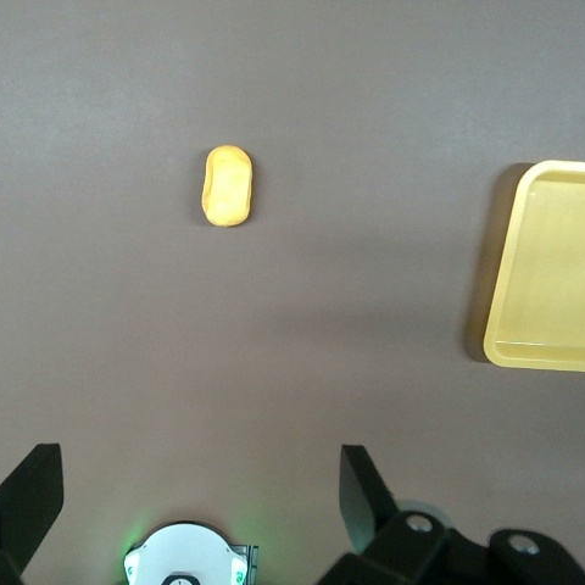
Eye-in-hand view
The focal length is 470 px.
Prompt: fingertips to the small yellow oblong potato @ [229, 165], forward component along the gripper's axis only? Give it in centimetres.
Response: 38.7

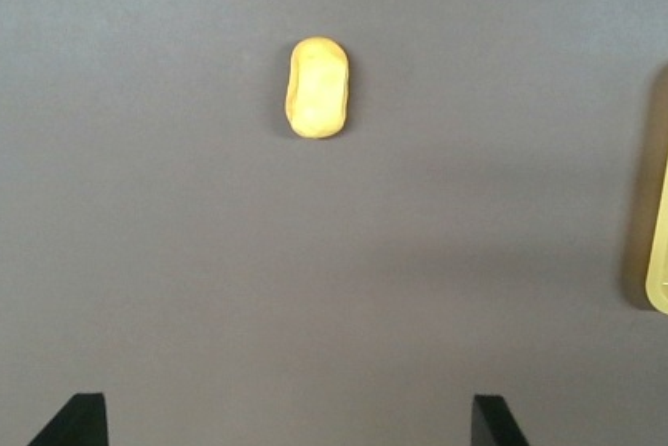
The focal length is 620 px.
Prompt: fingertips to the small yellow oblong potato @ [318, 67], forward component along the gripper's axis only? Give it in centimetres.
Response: 41.1

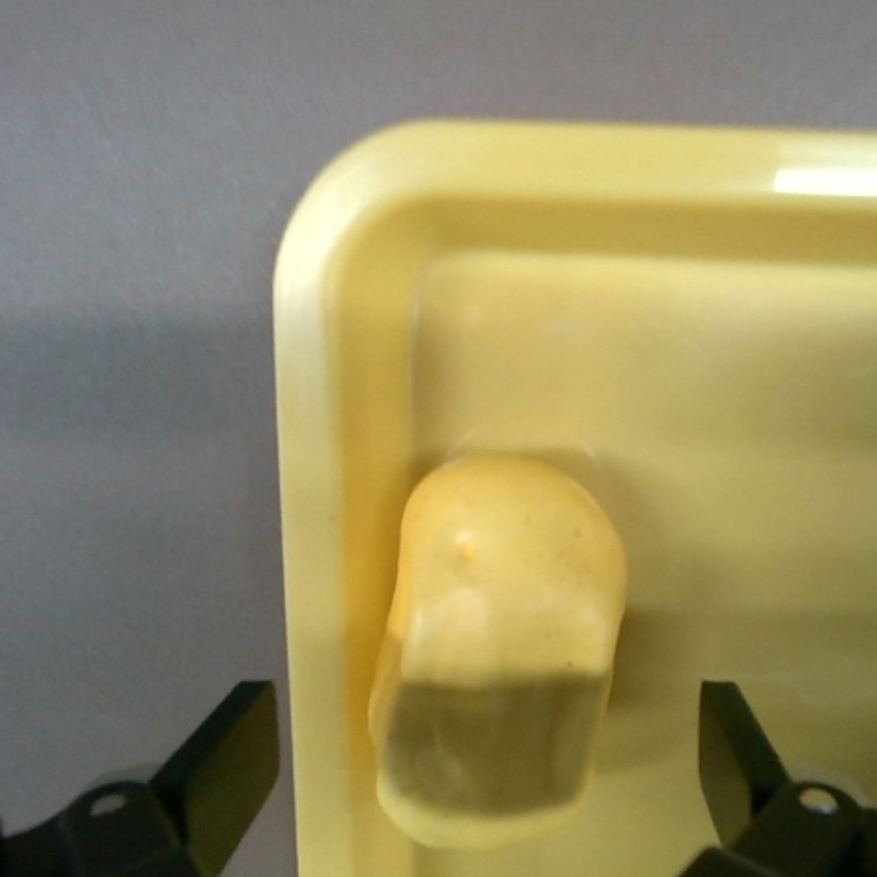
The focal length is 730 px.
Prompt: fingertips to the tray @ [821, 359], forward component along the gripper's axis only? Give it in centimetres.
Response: 2.0

